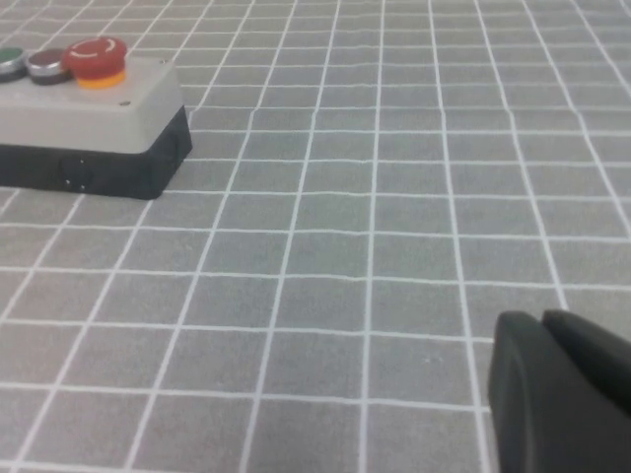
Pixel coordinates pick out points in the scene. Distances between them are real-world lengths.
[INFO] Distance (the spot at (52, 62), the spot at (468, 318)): 28.8 cm
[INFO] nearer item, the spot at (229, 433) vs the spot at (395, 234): the spot at (229, 433)
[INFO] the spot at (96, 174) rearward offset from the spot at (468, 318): 8.8 cm
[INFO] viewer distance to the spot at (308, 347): 28.8 cm
